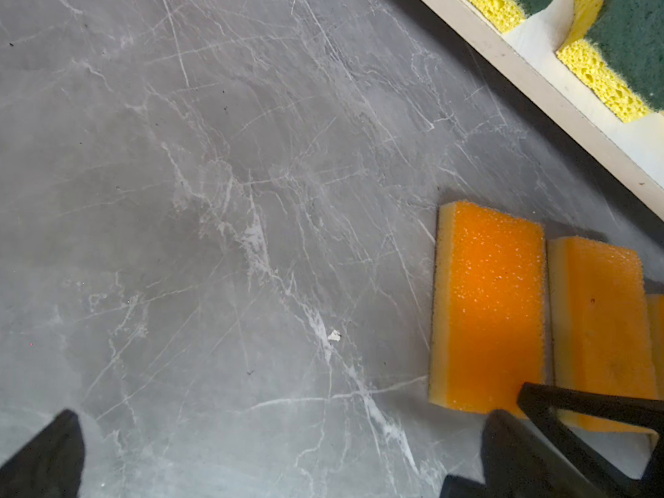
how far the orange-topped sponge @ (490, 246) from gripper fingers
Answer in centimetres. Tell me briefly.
21.4 cm from the fingertips.
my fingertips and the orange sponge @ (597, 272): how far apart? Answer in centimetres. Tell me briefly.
Approximately 28.9 cm.
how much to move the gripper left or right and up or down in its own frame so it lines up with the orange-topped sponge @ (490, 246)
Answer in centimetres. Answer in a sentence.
The gripper should go 13.3 cm right and 5.4 cm down.
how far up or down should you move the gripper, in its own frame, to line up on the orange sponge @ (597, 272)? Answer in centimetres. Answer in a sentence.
The up/down move of the end effector in its own frame that lines it up with the orange sponge @ (597, 272) is 8.2 cm down.
